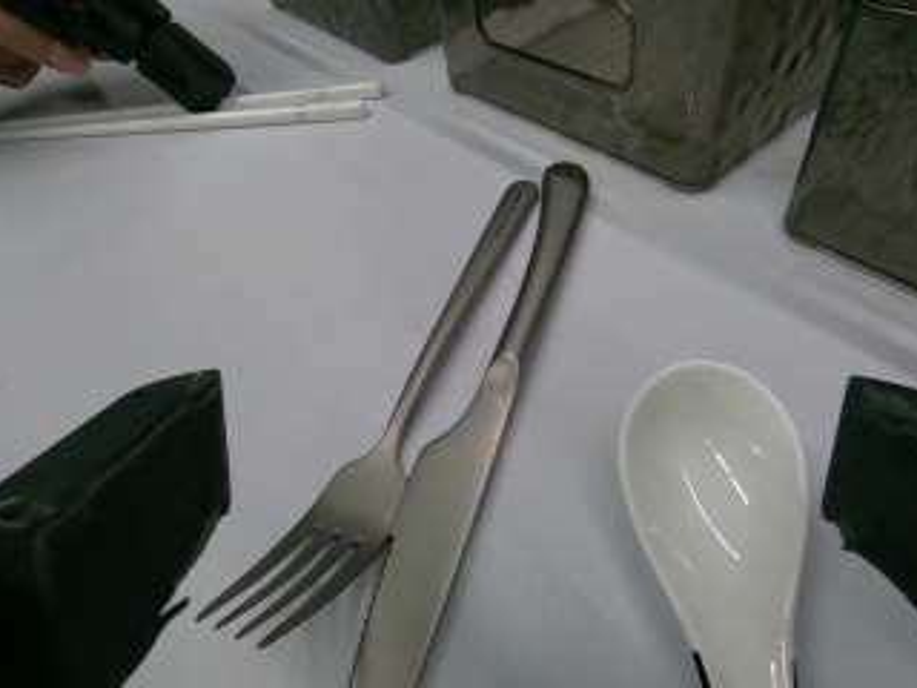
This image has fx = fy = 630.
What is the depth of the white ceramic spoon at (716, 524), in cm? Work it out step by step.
Actual size ≈ 3.6 cm
Edges: (634, 524), (803, 524)
Size in the image = 803 - 634 = 169 px
Distance = focal length · actual size / size in the image = 630 · 3.6 / 169 = 13.4 cm
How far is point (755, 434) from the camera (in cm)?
14.5
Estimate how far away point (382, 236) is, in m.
0.241
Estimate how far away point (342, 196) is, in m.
0.262
